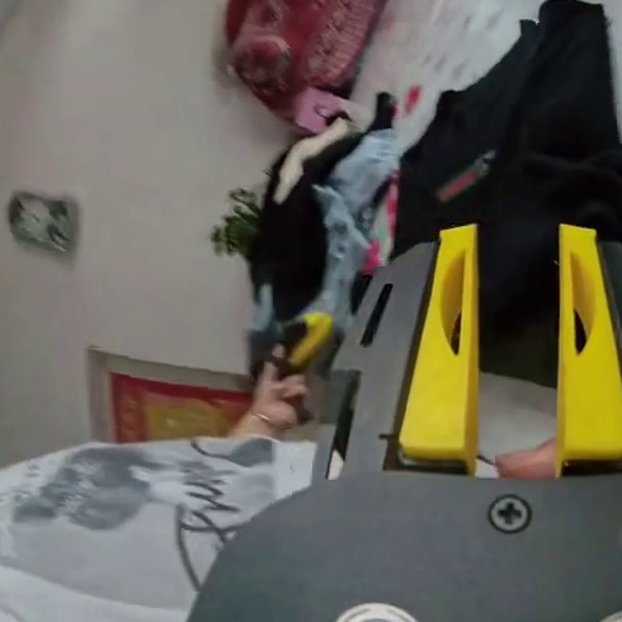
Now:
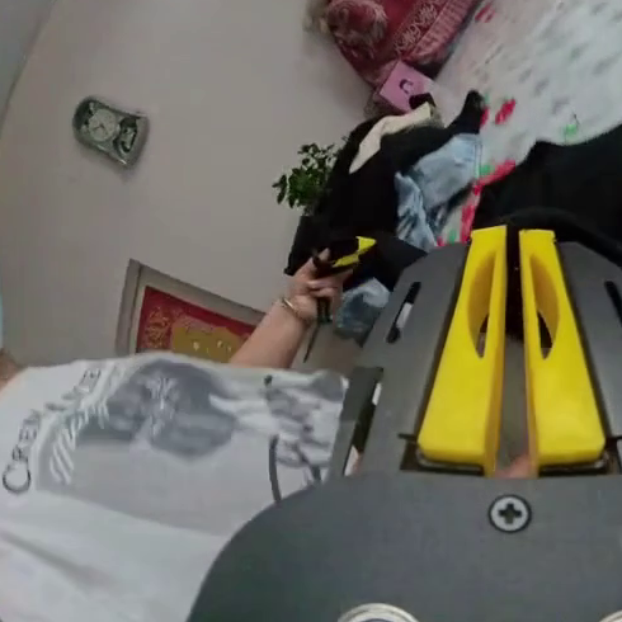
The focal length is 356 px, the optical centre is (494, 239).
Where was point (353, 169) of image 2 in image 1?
[280, 199]
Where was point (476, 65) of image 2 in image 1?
[383, 70]
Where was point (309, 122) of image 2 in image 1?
[231, 168]
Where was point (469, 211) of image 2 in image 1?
[392, 202]
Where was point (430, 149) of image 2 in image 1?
[345, 153]
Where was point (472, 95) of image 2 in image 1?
[382, 97]
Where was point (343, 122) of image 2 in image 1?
[263, 158]
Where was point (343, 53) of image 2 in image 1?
[255, 94]
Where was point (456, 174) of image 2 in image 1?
[374, 170]
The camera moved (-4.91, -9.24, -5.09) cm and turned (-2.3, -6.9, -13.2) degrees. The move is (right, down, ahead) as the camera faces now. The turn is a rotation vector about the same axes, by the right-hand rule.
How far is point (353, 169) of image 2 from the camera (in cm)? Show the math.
In image 1: (280, 199)
Lens distortion: too large to triangulate
Estimated depth: about 137.0 cm
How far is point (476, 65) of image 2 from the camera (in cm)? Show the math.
In image 1: (383, 70)
Lens distortion: too large to triangulate
Estimated depth: about 143.7 cm
